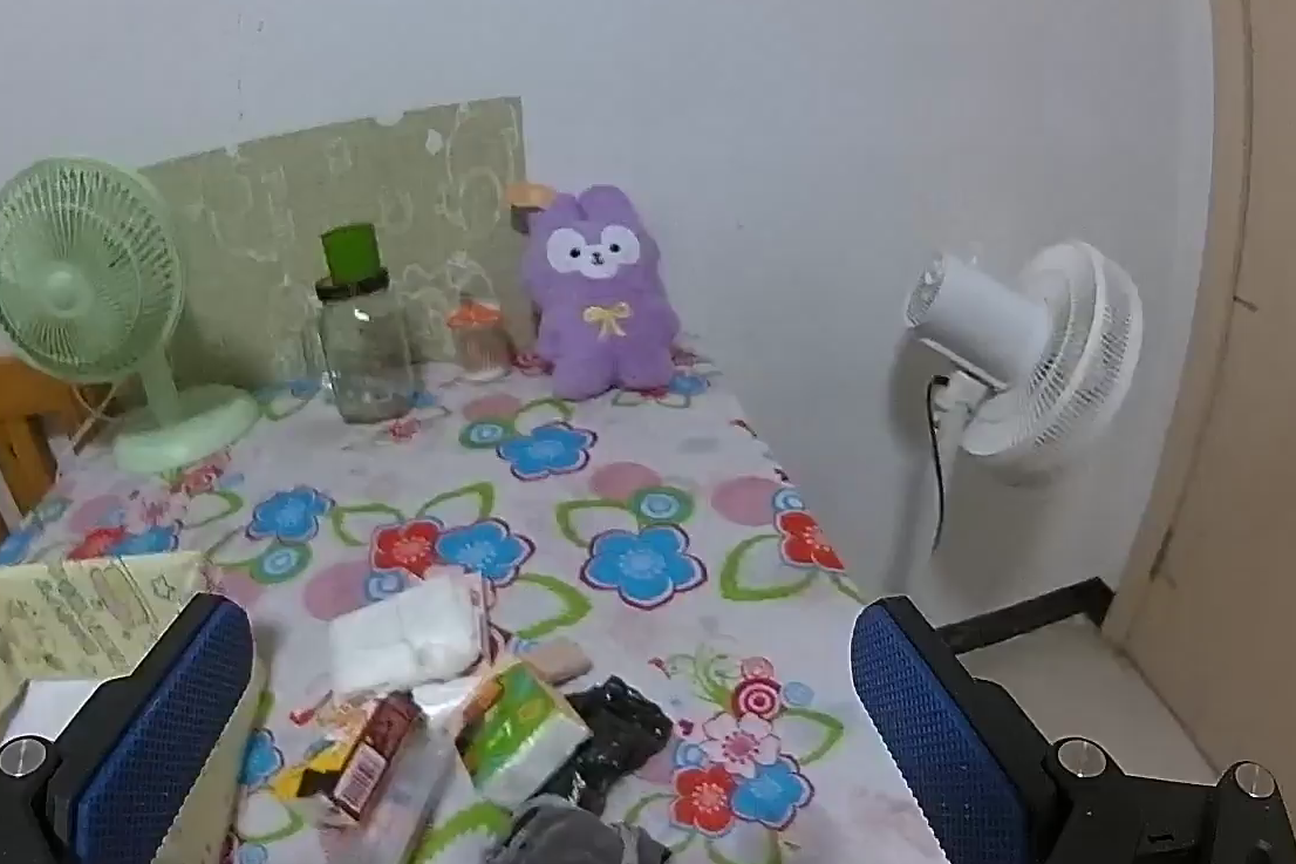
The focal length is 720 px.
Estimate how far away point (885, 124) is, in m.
0.736
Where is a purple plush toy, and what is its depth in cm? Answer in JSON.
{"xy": [592, 262], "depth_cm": 68.1}
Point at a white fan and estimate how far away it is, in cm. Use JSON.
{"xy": [1048, 351], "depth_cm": 62.3}
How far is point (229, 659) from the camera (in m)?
0.097
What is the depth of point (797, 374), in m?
0.856
